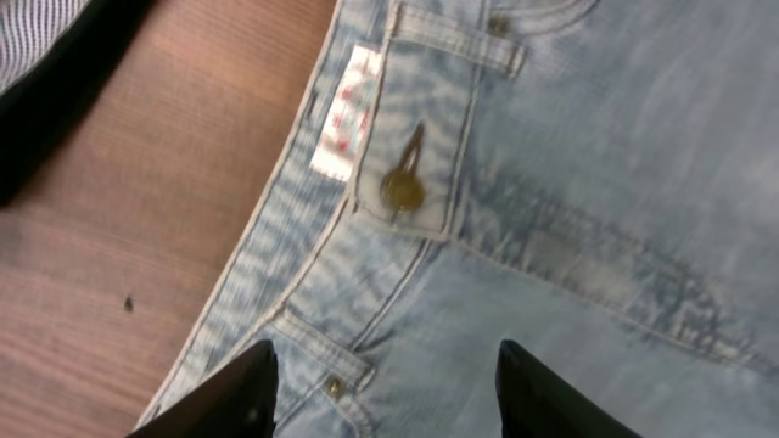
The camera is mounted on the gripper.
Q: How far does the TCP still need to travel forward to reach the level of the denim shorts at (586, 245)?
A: 3.5 inches.
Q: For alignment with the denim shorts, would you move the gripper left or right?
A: Right.
